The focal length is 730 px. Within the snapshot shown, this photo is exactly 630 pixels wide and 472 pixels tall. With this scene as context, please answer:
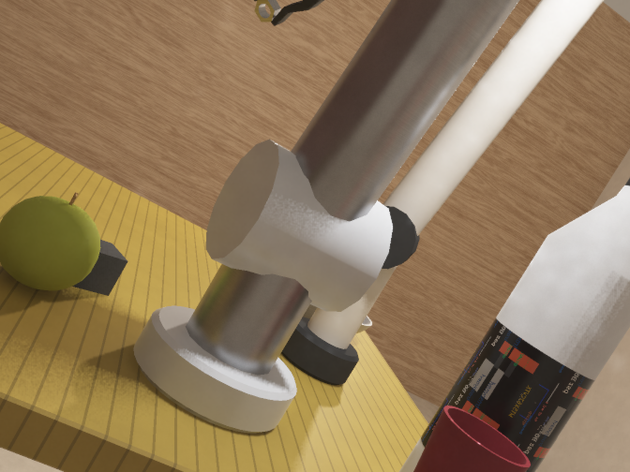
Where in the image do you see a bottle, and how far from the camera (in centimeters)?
(561, 322), 52.6 centimeters

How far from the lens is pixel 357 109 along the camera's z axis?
487 mm

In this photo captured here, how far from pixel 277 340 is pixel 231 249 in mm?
81

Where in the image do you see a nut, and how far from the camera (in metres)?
[262,12], 0.864 metres

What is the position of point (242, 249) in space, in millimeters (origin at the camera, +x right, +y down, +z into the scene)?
(-49, 9, 491)

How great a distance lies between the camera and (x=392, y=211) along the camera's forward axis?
0.71 m

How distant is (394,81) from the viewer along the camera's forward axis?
477 mm

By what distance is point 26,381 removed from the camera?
426 millimetres

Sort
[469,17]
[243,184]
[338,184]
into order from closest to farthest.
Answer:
1. [469,17]
2. [338,184]
3. [243,184]

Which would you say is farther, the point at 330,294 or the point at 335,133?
the point at 330,294

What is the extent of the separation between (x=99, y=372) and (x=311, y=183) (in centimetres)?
18.9

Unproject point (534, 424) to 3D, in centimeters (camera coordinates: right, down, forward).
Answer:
(16.2, 13.9, 53.4)

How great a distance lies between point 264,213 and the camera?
1.577ft

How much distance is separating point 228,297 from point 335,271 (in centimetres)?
7.8

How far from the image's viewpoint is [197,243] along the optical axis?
0.99m

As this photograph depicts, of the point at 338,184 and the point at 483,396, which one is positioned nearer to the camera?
the point at 338,184

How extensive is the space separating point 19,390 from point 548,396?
0.36 m

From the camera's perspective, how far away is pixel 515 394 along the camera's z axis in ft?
1.75

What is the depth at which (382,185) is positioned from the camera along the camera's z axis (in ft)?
1.68
